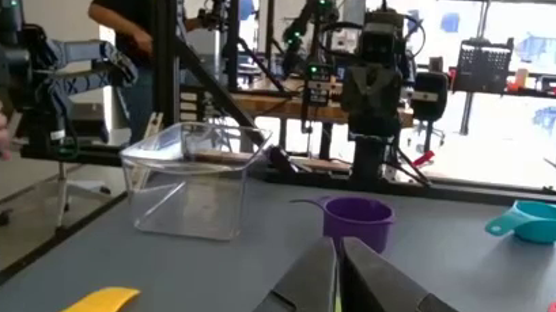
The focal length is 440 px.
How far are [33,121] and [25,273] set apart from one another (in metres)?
0.474

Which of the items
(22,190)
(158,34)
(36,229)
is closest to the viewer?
(158,34)

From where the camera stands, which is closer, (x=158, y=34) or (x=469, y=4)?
(x=158, y=34)

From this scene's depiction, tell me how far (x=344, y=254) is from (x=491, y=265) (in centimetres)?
48.6

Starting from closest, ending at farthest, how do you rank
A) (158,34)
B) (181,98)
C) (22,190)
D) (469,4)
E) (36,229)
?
(158,34) → (181,98) → (36,229) → (22,190) → (469,4)

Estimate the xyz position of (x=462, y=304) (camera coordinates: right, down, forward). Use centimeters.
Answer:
(18.3, 14.7, 41.7)

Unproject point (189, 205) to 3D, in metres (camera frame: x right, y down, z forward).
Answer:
(-0.103, 0.059, 0.525)

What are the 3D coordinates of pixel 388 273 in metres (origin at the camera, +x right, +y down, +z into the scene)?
(0.021, 0.022, 0.081)

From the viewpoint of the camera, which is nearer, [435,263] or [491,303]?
[491,303]

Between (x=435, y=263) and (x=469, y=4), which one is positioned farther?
(x=469, y=4)

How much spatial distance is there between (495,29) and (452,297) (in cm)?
407.5

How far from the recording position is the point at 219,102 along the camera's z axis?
2.424 ft

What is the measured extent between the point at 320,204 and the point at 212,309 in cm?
31.5

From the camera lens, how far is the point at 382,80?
0.546 metres

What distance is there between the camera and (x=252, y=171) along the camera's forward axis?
1.899 ft

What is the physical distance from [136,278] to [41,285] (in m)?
0.086

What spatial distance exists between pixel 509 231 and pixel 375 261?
54.1cm

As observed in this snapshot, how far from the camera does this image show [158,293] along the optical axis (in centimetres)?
41.8

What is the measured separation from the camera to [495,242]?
56.8 cm

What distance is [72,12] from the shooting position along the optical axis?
2.790 m

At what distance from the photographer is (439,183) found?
0.781 meters

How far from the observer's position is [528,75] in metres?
3.715

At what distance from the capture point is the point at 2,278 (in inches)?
16.83
